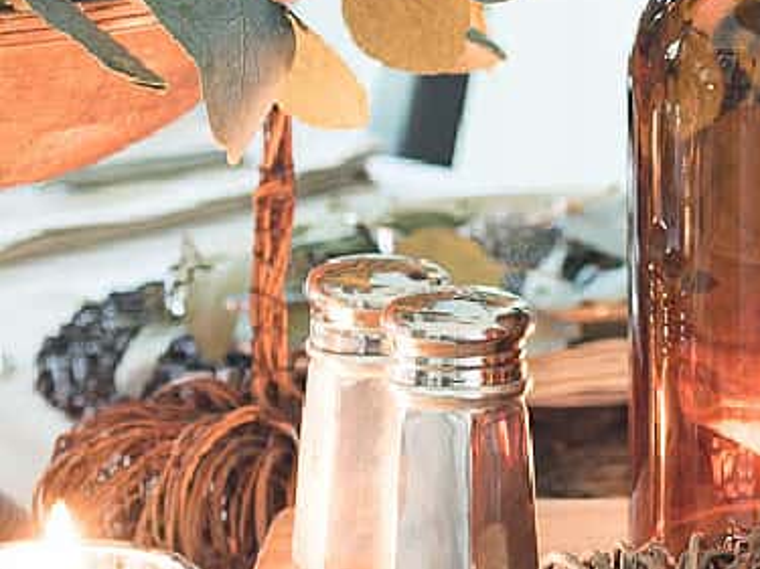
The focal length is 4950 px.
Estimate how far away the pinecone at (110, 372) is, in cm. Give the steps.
Opposite edges: (43, 402), (236, 343)
True size ≈ 6.4 cm
Apparent size = √((236 - 43)² + (402 - 343)²) = 202 px
Distance = focal length × true size / apparent size = 4950 × 6.4 / 202 = 156.8 cm
